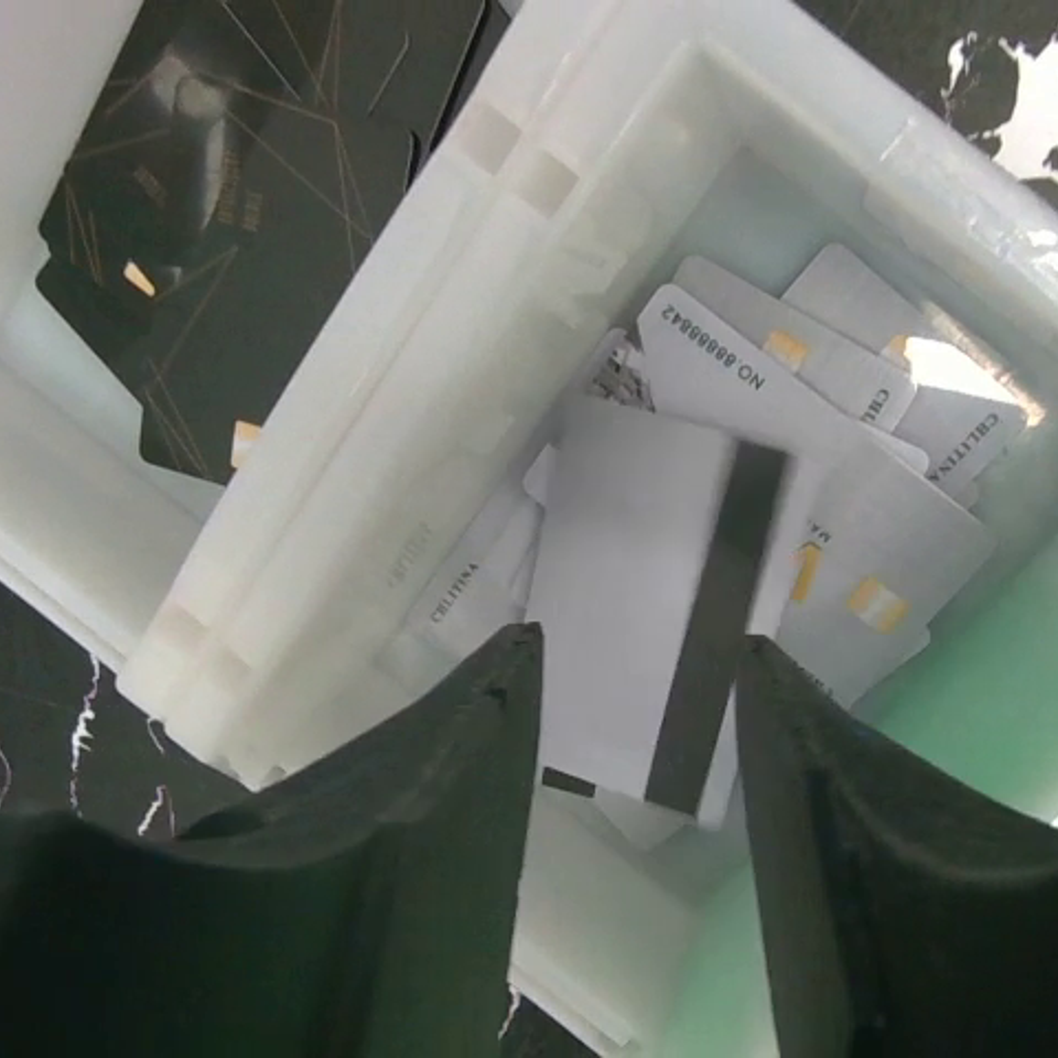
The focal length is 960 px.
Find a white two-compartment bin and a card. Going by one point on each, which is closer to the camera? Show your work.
White two-compartment bin: at (675, 131), depth ≈ 13.1 cm
Card: at (862, 384), depth ≈ 19.3 cm
Comparison: 13.1 < 19.3
Closer: white two-compartment bin
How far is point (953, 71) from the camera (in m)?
0.182
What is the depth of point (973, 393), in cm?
19.2
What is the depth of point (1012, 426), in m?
0.192
